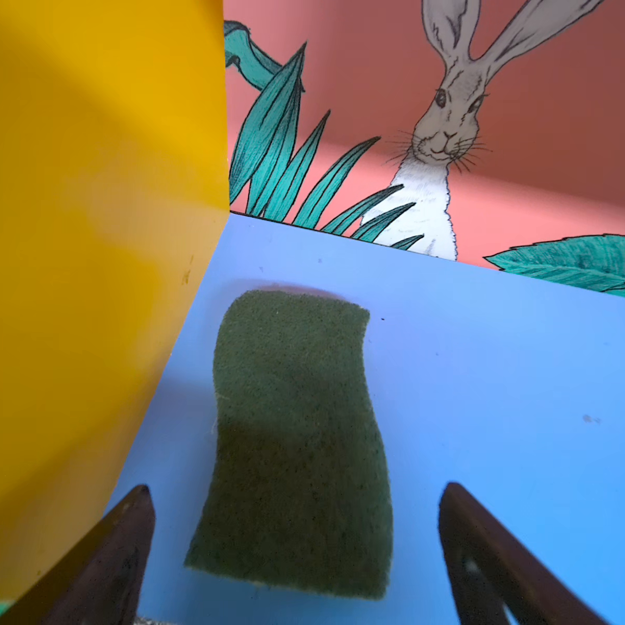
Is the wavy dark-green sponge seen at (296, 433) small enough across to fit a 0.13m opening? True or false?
true
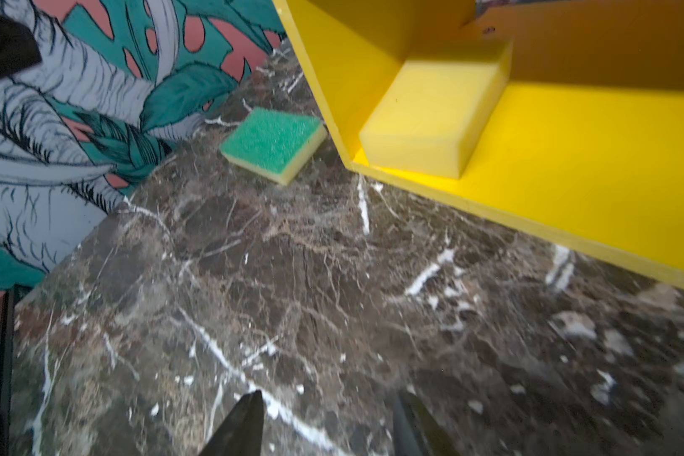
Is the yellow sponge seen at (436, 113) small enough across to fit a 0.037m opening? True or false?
false
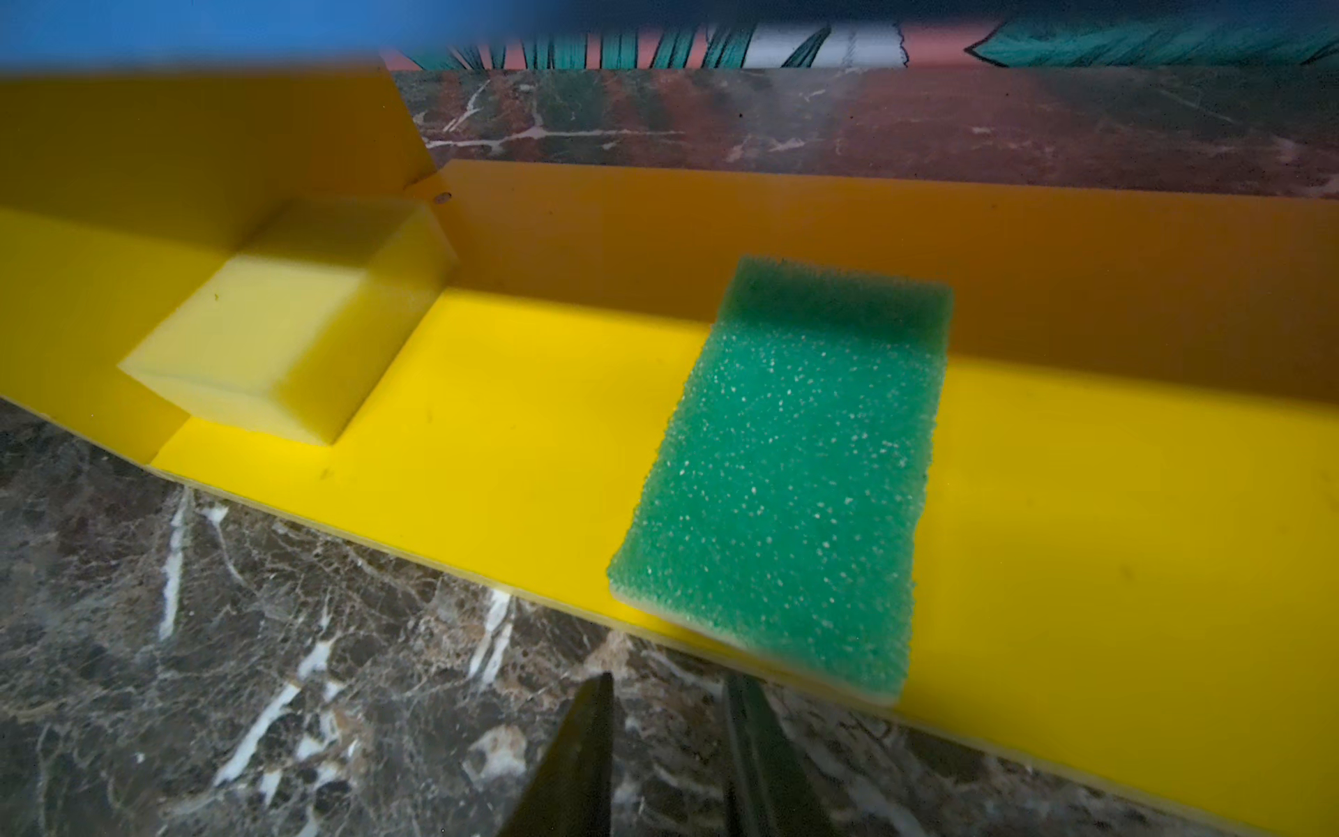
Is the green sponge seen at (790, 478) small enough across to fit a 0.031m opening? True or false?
false
